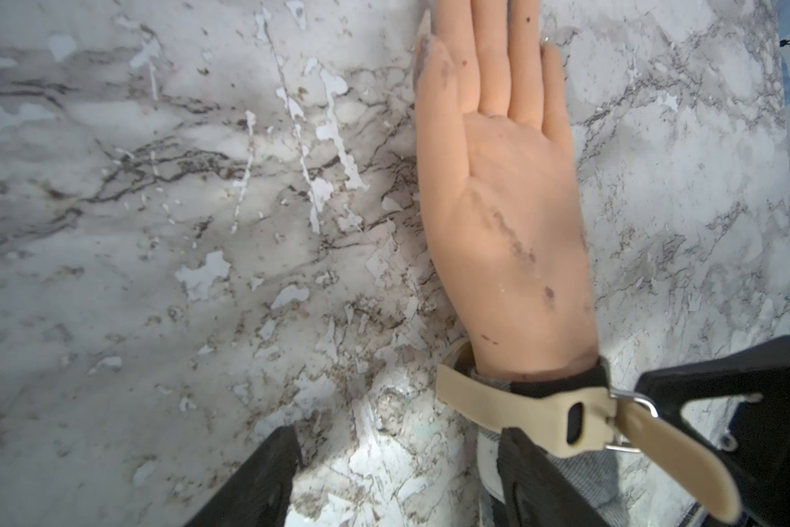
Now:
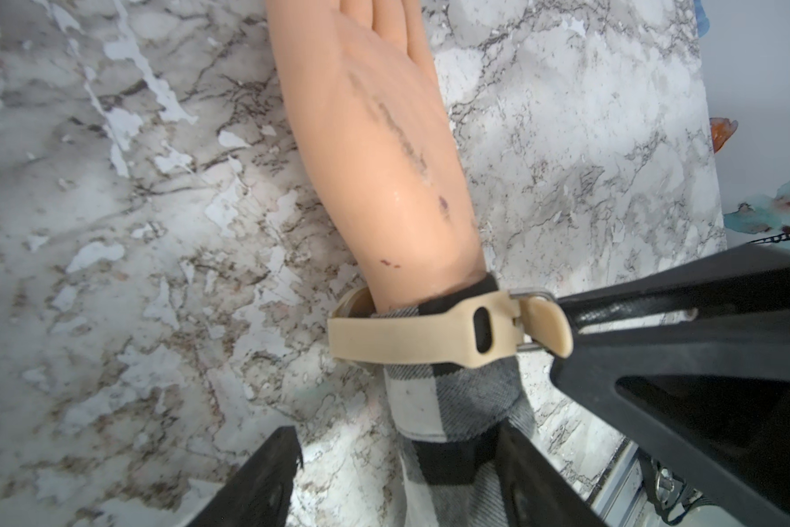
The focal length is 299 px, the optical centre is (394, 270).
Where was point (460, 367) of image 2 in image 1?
moved
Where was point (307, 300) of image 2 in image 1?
[429, 345]
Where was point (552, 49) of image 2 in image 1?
[647, 123]
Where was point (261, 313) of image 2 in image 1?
[395, 354]
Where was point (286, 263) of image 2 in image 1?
[418, 311]
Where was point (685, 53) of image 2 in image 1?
[771, 123]
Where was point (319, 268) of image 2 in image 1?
[441, 318]
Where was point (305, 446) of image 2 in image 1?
[413, 478]
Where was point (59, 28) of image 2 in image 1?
[290, 116]
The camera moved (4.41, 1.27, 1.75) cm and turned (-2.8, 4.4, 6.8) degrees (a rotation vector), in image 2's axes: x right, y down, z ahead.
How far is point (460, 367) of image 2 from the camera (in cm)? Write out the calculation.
Same point in image 1: it moved, so can't triangulate
Estimated depth ~ 9.0 cm
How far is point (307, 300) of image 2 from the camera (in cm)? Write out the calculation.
Same point in image 1: (429, 345)
Lens distortion: small
Without the rotation = (429, 345) rotated by (2.8, -4.4, -6.8) degrees = (413, 326)
Shift in x = 413 - 307 = 106 px
Pixels from centre = 413 - 394 = 19 px
Depth = (focal length * move right - pixels from centre * move ahead) / shift = (299 * 4.41 - 19 * 1.75) / 106 = (1318.59 - 33.25) / 106 = 1285.34 / 106 = 12.1 cm
